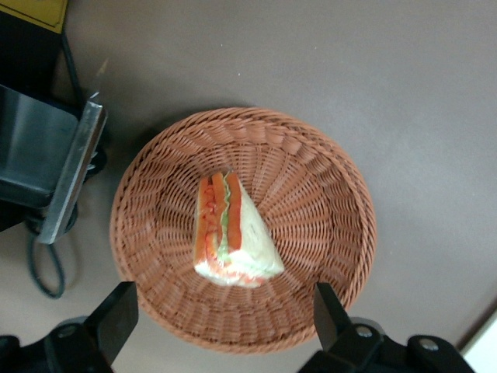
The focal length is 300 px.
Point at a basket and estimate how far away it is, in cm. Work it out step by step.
Position in the image: (327, 210)
Edges: (171, 126), (314, 331)
Apparent size = √((314 − 171)² + (331 − 126)²) = 250 px
Real size ≈ 28.3 cm
Depth = focal length × real size ÷ apparent size = 300 × 28.3 ÷ 250 = 34.0 cm
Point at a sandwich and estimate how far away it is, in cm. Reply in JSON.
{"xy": [232, 233], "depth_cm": 26.1}
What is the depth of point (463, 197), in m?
0.37
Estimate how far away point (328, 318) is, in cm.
11.8
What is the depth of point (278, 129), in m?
0.29
